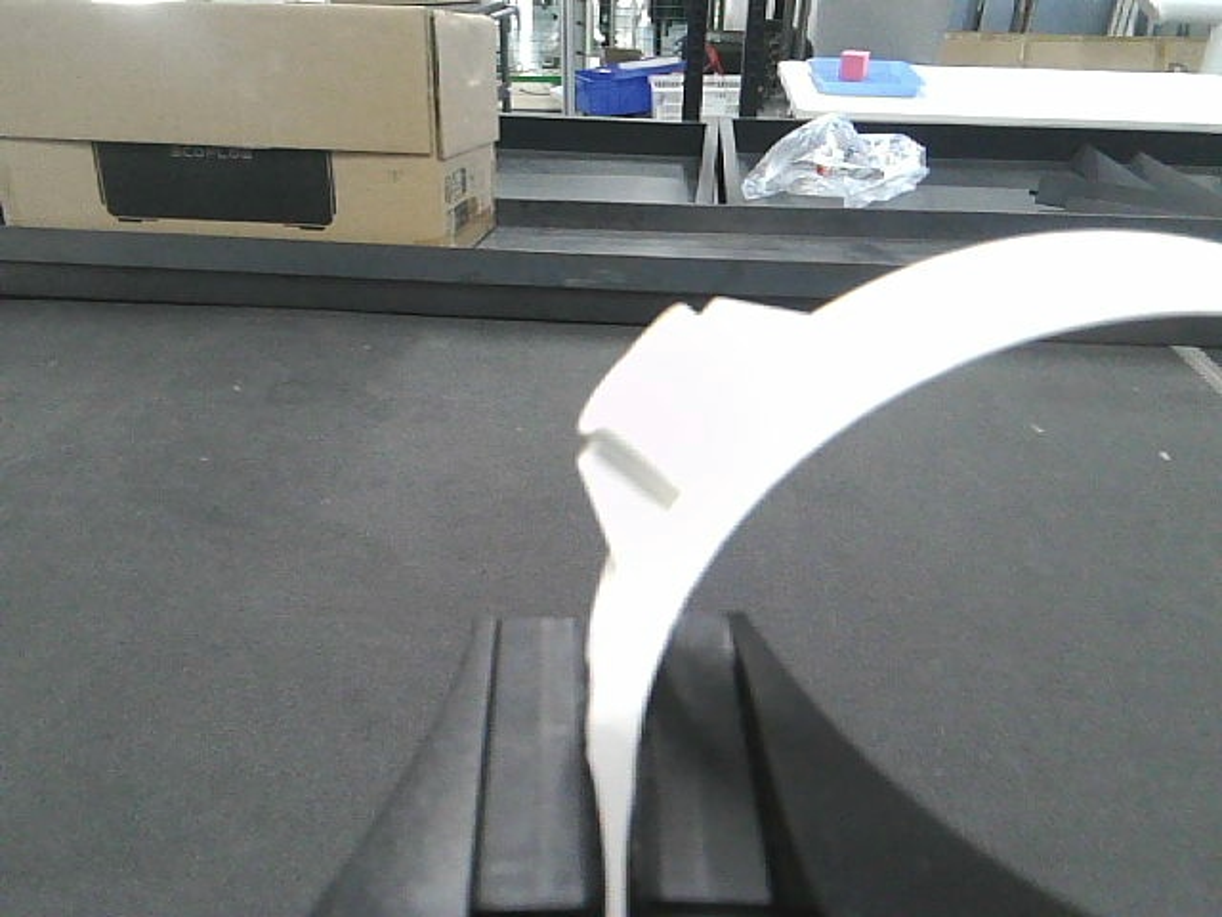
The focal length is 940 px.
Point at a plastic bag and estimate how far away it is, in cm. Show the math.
Position in the image: (825, 161)
Edges: (767, 154), (927, 169)
Size in pixels = sqrt((927 - 767)**2 + (169 - 154)**2) = 161 px
Physical size ~ 27.4 cm
Distance = focal length * physical size / size in pixels = 940 * 27.4 / 161 = 160.0 cm
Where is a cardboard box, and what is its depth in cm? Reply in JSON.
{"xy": [218, 119], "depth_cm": 92.7}
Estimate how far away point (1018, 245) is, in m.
0.11
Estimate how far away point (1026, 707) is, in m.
0.54
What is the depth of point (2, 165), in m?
0.96
